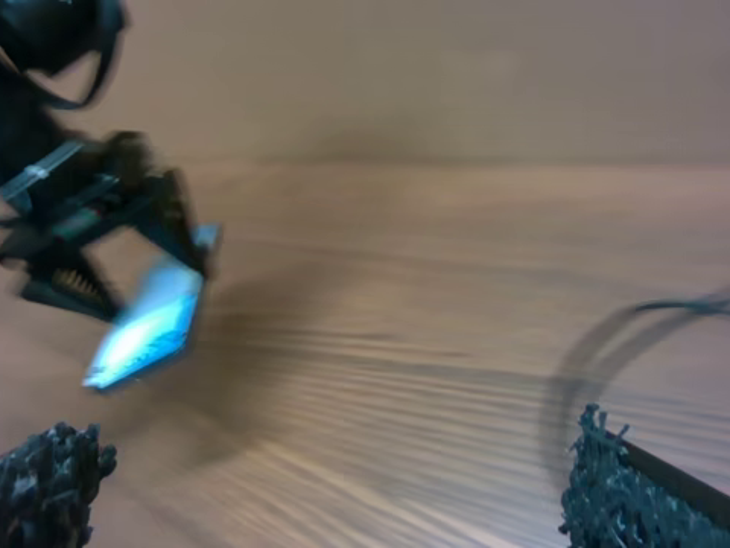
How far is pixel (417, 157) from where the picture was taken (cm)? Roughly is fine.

60 cm

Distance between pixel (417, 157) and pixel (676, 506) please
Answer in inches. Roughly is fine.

22 in

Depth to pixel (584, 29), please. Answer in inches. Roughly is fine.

17 in

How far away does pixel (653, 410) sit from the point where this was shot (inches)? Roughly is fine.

13 in

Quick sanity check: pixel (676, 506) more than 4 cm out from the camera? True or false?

true

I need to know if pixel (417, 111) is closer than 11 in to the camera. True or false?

false

